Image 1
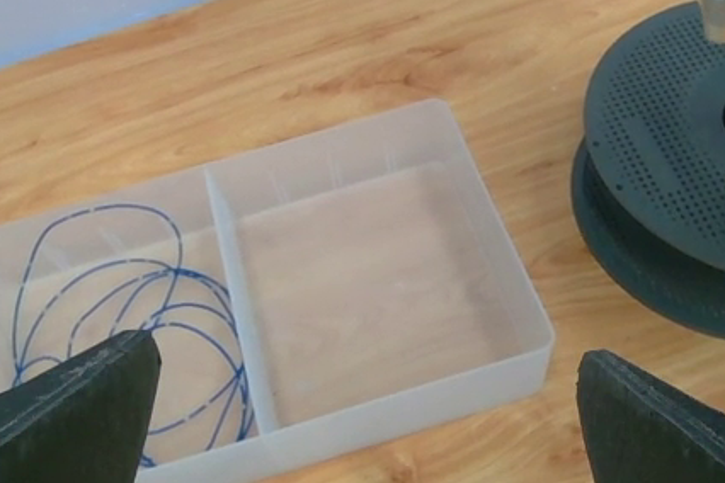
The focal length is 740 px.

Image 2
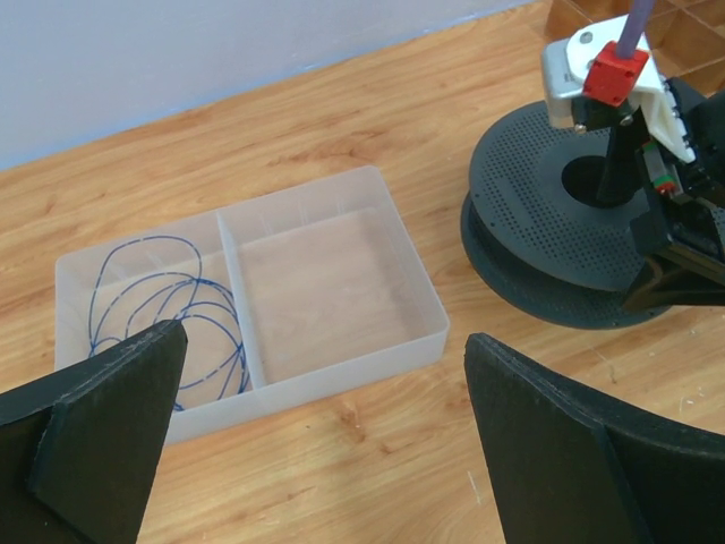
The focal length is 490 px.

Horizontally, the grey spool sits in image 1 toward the right.
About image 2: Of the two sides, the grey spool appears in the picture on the right.
